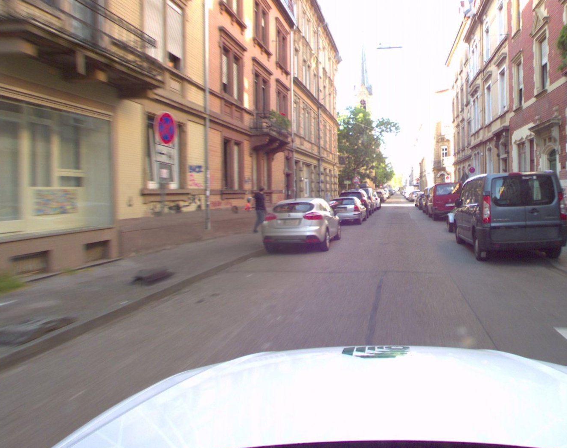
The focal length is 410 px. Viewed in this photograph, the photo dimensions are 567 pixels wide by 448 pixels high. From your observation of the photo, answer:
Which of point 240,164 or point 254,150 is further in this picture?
point 254,150

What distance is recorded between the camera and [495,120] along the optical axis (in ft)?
70.1

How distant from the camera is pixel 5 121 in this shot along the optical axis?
28.0 ft

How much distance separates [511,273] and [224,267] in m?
5.24

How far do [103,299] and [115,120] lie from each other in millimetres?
4751

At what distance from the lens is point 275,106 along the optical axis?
21562mm

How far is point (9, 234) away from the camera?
28.2 feet

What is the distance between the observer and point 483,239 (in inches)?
316

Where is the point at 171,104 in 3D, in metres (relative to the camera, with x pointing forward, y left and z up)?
(12.08, 2.92, 3.29)

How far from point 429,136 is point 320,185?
4161 cm

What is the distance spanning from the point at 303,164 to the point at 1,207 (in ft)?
70.6

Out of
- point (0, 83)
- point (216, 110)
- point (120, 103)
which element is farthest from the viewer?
point (216, 110)

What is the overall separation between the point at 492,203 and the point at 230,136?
10.7 metres

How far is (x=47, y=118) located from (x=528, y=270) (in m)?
10.0

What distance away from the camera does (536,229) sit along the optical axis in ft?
24.2

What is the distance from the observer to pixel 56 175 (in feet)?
31.4

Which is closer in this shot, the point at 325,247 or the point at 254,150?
the point at 325,247

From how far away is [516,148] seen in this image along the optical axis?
59.1 feet

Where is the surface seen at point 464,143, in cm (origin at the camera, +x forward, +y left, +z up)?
(3188, -1521, 661)

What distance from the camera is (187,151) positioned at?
1312 centimetres

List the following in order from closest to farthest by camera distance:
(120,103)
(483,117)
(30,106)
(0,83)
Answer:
(0,83)
(30,106)
(120,103)
(483,117)

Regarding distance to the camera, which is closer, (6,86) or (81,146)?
(6,86)

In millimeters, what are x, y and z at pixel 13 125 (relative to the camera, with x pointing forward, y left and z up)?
(8794, 4838, 1852)
